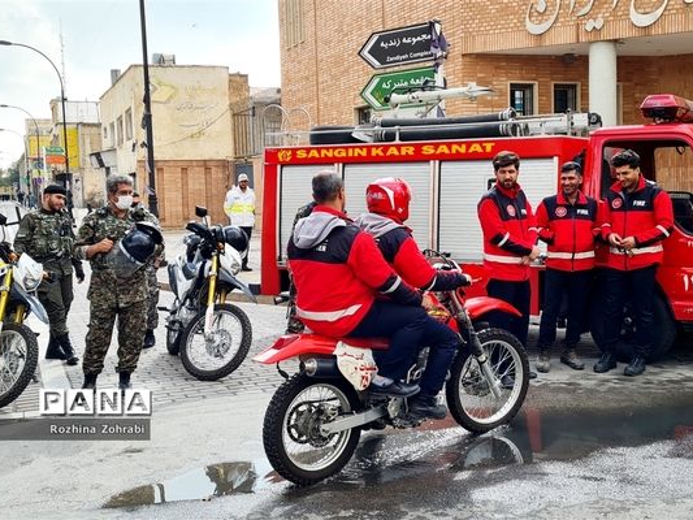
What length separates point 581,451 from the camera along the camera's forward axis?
5474 millimetres

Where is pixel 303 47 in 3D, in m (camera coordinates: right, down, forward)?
(-1.26, -6.24, 25.53)

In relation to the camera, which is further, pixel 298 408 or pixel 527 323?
pixel 527 323

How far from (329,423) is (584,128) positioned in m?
4.78

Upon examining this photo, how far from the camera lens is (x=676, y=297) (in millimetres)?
7701

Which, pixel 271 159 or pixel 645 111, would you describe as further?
pixel 271 159

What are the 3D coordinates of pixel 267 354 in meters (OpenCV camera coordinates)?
(-0.45, 0.54, 4.96)

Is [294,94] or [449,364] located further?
[294,94]

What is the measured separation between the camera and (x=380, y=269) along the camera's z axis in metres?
4.97

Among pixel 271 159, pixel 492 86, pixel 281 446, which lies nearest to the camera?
pixel 281 446

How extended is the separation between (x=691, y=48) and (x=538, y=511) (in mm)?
15312

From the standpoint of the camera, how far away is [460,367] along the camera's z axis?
5.77 meters

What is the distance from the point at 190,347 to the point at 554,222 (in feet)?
11.3

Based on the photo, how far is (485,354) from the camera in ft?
19.3

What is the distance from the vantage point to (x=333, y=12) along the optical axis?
23334 mm

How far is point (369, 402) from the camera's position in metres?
5.24

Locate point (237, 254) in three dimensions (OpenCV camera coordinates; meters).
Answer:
(-1.05, -0.06, 8.37)

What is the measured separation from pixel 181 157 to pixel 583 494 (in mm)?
33407

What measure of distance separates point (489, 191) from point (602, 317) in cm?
169

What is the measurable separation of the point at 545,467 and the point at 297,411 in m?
1.53

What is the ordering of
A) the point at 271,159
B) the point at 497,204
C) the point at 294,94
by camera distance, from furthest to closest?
the point at 294,94
the point at 271,159
the point at 497,204

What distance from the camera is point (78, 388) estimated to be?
24.7 ft

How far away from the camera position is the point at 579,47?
17.2 meters
